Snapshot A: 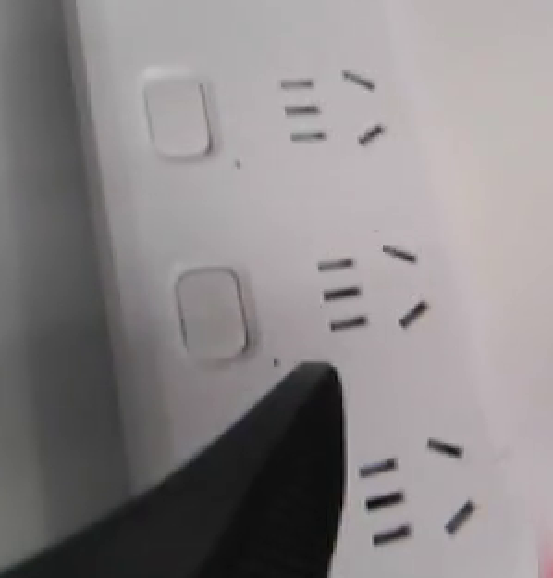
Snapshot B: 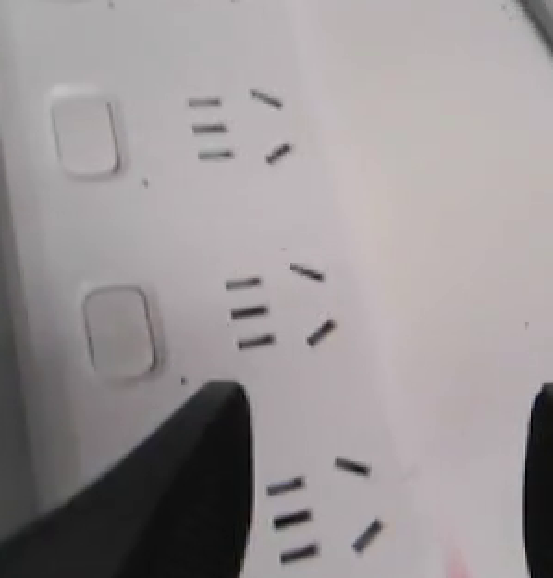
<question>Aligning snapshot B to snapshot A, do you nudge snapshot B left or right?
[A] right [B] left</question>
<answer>A</answer>
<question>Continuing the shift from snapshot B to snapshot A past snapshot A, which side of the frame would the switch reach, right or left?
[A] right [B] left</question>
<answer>A</answer>
